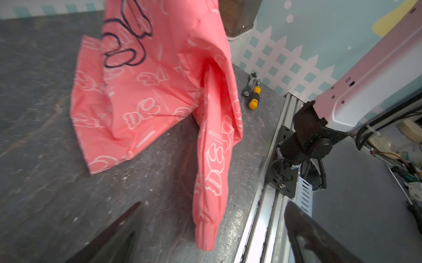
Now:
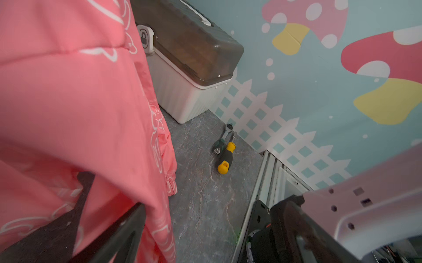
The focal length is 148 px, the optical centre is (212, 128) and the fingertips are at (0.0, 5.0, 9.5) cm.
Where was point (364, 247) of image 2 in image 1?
[352, 115]
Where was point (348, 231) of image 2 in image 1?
[341, 106]
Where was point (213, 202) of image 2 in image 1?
[249, 126]
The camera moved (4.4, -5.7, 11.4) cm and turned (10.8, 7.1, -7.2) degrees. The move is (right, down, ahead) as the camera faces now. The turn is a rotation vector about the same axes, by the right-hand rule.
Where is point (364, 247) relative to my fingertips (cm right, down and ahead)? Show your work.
Same point in image 1: (352, 115)
Lens distortion: small, but non-square pixels can throw off triangulation
Estimated depth ≈ 14.5 cm
Right of the camera ≈ 15.0 cm
Down from the camera ≈ 11.0 cm
Offset = (right, down, depth) − fingertips = (15.0, 11.0, 14.5) − (0.0, 5.0, 9.5) = (15.0, 6.0, 5.0) cm
Is that point where the fingertips would close? no
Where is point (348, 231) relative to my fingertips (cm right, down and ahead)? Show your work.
Same point in image 1: (341, 106)
Lens distortion: small, but non-square pixels can throw off triangulation
Estimated depth ≈ 14.8 cm
Right of the camera ≈ 13.7 cm
Down from the camera ≈ 9.8 cm
Offset = (right, down, depth) − fingertips = (13.7, 9.8, 14.8) − (0.0, 5.0, 9.5) = (13.7, 4.8, 5.3) cm
Is that point where the fingertips would close? no
